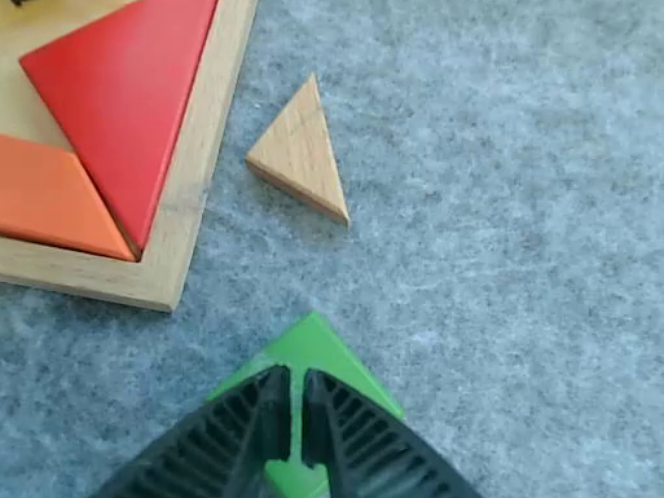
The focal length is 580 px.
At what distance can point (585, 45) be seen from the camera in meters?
0.192

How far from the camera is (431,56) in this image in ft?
0.613

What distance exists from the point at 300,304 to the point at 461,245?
49 millimetres

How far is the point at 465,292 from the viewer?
0.161 metres

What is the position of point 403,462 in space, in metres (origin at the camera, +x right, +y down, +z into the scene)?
(0.012, 0.035, 0.095)

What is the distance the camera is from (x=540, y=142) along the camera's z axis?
17.9 cm

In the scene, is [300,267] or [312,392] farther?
[300,267]

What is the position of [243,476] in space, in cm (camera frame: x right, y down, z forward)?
(-1.4, 3.7, 9.3)

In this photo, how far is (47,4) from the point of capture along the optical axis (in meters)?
0.178

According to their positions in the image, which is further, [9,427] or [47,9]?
[47,9]

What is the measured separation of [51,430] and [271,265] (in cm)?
6.8

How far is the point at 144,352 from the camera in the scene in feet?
0.489

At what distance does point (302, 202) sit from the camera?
16.6 cm

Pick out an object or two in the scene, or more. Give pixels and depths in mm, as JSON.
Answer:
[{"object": "flat orange parallelogram", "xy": [16, 183], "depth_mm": 151}, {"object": "small plain-wood triangle", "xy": [302, 157], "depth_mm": 162}]

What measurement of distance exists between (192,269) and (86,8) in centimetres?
8.9

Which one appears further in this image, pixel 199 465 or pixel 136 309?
pixel 136 309

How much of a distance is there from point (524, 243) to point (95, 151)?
0.121 meters

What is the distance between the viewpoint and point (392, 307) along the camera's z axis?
0.158m
